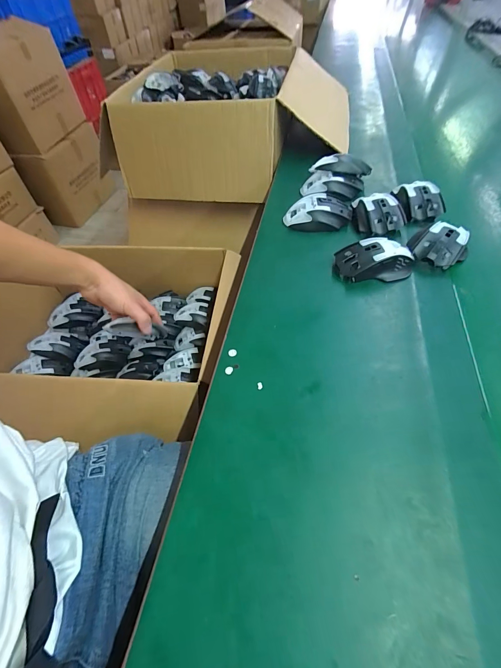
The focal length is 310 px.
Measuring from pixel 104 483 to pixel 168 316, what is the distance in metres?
0.434

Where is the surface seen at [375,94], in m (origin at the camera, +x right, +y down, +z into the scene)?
(0.358, -0.683, 0.873)

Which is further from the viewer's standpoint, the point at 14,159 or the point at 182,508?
the point at 14,159

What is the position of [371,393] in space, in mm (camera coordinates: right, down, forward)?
(135, 66, 341)

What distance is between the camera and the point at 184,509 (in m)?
0.290

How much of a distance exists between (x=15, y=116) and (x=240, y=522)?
194.3 cm

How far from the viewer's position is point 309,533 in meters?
0.269

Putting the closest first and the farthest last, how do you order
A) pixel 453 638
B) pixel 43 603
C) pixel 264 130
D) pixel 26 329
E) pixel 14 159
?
pixel 453 638
pixel 43 603
pixel 264 130
pixel 26 329
pixel 14 159

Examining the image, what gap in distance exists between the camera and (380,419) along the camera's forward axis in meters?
0.322

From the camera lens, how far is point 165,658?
0.229 m

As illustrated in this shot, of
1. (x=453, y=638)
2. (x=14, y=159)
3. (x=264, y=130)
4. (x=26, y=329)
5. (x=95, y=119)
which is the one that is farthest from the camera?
(x=95, y=119)

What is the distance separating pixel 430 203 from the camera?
1.649 ft

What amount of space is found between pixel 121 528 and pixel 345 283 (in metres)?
0.425

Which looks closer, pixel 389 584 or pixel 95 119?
pixel 389 584

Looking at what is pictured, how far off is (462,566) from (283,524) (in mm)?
143

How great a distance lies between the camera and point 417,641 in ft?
0.723

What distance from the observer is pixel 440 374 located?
34.7cm

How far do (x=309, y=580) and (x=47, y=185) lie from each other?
6.627 feet

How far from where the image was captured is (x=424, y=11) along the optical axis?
1.676 meters

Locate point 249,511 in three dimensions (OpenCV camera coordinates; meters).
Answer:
(-0.001, 0.165, 0.285)

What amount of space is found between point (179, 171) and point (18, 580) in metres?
0.736

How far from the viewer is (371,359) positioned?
1.202 feet

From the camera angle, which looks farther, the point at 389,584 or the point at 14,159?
the point at 14,159
